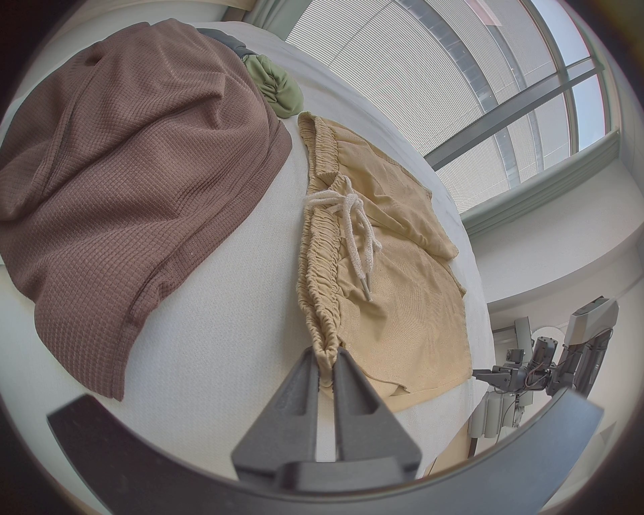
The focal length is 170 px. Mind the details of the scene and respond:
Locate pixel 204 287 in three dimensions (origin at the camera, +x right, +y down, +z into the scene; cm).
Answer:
(-7.2, 1.8, 9.3)

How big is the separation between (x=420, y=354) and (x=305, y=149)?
30.1 cm

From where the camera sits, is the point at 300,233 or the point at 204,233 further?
the point at 300,233

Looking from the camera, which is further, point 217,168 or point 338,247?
point 338,247

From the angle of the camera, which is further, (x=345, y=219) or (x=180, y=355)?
(x=345, y=219)

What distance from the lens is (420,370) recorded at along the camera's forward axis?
0.175 metres

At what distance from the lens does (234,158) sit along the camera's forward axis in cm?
11.2

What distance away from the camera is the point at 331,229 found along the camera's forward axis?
145mm

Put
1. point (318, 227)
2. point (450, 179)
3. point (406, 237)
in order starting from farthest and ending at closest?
point (450, 179) → point (406, 237) → point (318, 227)

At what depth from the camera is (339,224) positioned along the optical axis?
15.3 centimetres

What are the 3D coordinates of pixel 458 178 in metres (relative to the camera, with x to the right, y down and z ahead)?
(1.194, -0.692, 1.195)

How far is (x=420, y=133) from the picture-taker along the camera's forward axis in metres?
1.033

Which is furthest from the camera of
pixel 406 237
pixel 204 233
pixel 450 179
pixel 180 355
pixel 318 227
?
pixel 450 179

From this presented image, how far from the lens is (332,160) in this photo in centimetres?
18.2

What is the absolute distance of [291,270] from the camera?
0.135 m

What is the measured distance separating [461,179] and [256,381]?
72.46 inches

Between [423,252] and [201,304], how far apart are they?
0.313m

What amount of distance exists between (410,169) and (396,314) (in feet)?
1.748

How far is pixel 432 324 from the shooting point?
0.229 metres

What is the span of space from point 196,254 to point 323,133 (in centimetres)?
19.5

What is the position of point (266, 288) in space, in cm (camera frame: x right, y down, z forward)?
(-3.9, 2.1, 11.8)

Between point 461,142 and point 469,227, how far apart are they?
0.916 m

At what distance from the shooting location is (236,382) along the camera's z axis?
8.2 centimetres
